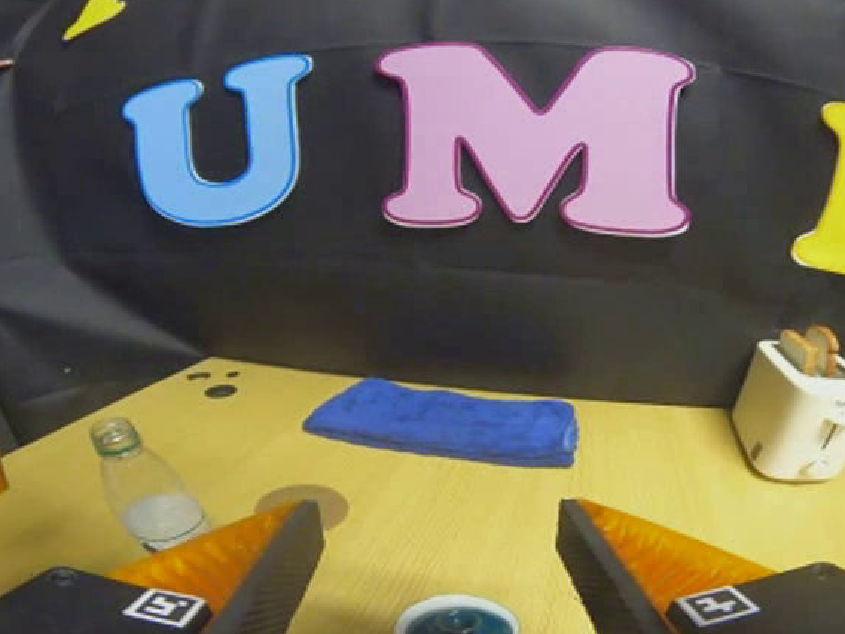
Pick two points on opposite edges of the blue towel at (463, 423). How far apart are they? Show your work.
True span: about 37.1 cm
Edges: (319, 406), (576, 438)
Apparent span = sqrt((576 - 319)^2 + (438 - 406)^2) = 259 px
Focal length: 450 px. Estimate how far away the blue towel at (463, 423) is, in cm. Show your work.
Distance = focal length * true span / apparent span = 450 * 37.1 / 259 = 64.5 cm
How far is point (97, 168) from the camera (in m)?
0.524
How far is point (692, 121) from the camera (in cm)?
38.9
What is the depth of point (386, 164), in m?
0.505
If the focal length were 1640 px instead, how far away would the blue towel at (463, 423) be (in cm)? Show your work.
Distance = focal length * true span / apparent span = 1640 * 37.1 / 259 = 234.9 cm
